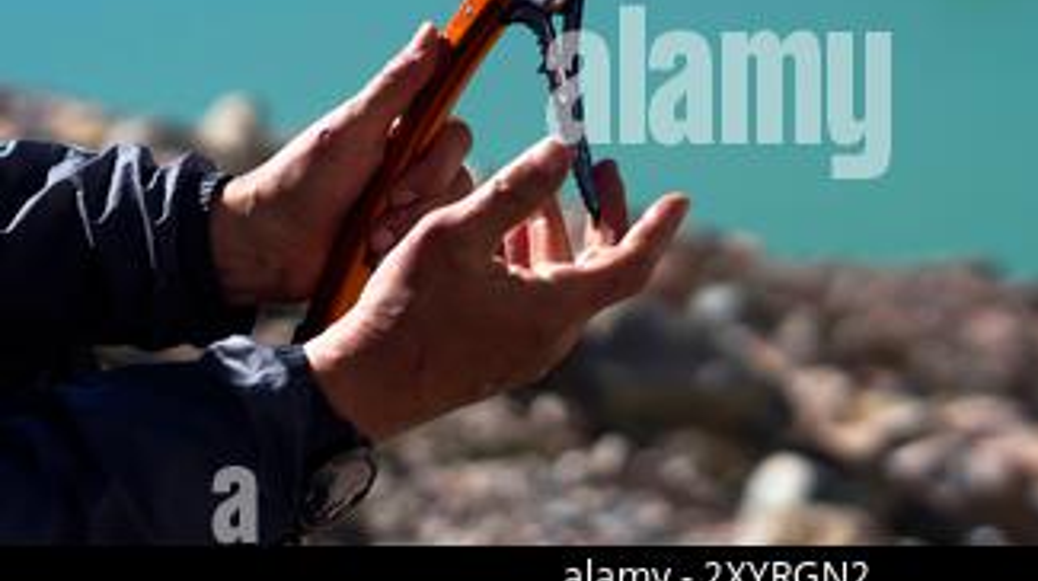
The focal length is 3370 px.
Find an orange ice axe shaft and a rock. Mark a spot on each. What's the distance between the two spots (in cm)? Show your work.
Orange ice axe shaft: pixel (467, 43), depth ≈ 154.4 cm
Rock: pixel (669, 378), depth ≈ 339.9 cm
Difference across the image ≈ 29.6 cm
Depth difference = 339.9 − 154.4 = 185.5 cm
Total distance = √(difference across the image² + depth difference²) = √(29.6² + 185.5²) = 187.8 cm
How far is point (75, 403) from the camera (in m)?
1.391
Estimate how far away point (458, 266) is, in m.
1.398
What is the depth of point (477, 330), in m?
1.408
